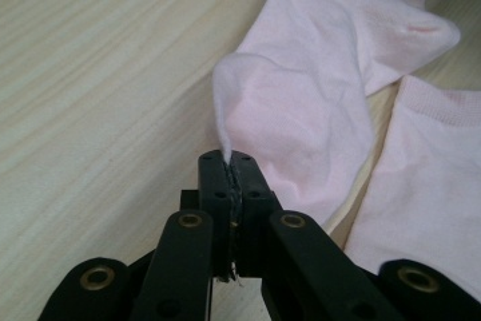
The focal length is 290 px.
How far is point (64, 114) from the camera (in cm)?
13.7
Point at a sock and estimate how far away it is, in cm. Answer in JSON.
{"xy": [418, 224], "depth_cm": 12.4}
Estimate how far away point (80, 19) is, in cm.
15.4
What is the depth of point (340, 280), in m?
0.054
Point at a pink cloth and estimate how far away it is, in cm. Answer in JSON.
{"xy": [325, 50], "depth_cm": 12.4}
